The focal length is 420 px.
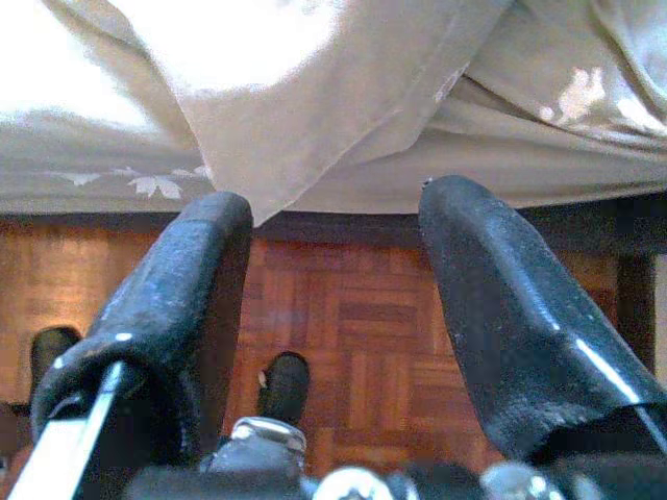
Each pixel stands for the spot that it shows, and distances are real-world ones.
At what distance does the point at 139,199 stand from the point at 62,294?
0.402 m

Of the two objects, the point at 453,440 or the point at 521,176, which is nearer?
the point at 521,176

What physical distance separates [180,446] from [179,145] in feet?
0.785

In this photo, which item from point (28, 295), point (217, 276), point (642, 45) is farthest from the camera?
point (28, 295)

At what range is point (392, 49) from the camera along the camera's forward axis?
16.8 centimetres

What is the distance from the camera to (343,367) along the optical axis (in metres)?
0.683

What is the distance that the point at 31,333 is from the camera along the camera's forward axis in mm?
658

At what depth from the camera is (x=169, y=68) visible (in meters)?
0.178

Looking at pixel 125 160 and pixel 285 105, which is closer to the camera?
pixel 285 105

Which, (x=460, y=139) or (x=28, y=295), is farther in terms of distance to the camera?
(x=28, y=295)

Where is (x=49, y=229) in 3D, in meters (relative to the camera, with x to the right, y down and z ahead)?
(-0.464, -0.024, 0.664)

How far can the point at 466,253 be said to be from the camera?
7.4 cm

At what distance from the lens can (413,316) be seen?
0.695 metres

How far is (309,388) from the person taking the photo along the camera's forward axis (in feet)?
2.230

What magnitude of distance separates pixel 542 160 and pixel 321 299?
454 mm

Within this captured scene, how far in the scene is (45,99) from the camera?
9.81 inches

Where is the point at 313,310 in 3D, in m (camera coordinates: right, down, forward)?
(-0.034, 0.111, 0.686)

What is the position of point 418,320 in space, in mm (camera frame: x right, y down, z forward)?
(144, 128, 695)

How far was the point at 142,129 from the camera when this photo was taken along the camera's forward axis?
0.849 feet

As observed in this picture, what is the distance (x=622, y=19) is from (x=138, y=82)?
0.299 metres

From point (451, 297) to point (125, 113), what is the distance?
0.247 m

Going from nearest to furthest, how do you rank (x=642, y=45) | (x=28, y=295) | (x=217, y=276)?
(x=217, y=276) → (x=642, y=45) → (x=28, y=295)
